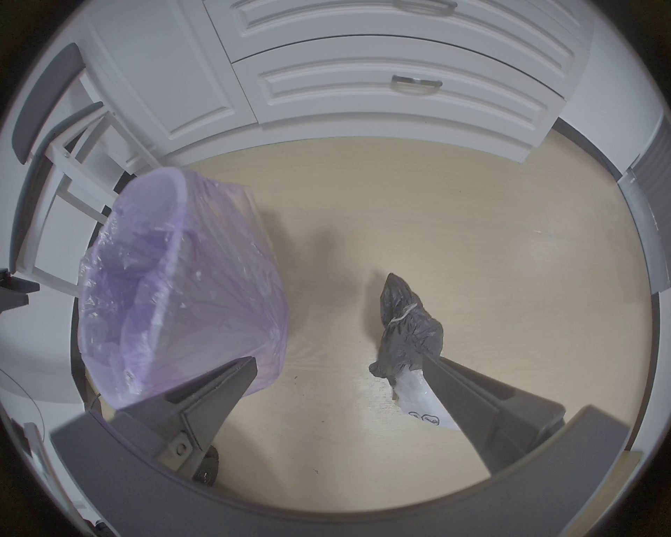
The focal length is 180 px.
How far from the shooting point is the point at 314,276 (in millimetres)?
326

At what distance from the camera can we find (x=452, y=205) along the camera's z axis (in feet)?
1.11

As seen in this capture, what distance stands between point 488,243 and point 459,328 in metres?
0.19

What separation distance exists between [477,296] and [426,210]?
0.20 meters

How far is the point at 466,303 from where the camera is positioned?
0.906 ft

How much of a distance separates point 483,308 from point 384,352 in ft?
0.78

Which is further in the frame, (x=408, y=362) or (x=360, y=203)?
(x=360, y=203)

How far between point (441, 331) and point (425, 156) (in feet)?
1.38

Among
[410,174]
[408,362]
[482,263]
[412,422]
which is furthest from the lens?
[410,174]

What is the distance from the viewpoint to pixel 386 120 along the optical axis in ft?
1.22

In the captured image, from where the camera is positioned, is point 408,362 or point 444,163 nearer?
point 408,362

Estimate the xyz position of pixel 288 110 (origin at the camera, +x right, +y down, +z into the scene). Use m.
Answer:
(-0.119, -0.399, 0.357)

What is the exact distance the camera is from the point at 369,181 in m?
0.38

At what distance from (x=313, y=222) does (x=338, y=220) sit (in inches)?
1.98

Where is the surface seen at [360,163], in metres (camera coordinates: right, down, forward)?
(0.062, -0.258, 0.401)

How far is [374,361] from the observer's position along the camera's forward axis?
0.27 m

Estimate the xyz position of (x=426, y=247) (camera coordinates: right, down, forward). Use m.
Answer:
(0.170, -0.041, 0.317)

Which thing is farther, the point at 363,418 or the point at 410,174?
the point at 410,174

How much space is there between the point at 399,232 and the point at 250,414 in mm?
444

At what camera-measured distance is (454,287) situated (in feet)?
0.94

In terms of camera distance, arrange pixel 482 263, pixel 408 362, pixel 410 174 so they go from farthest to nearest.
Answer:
1. pixel 410 174
2. pixel 482 263
3. pixel 408 362

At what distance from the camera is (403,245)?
1.060ft

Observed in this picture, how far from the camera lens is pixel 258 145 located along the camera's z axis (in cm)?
48.0
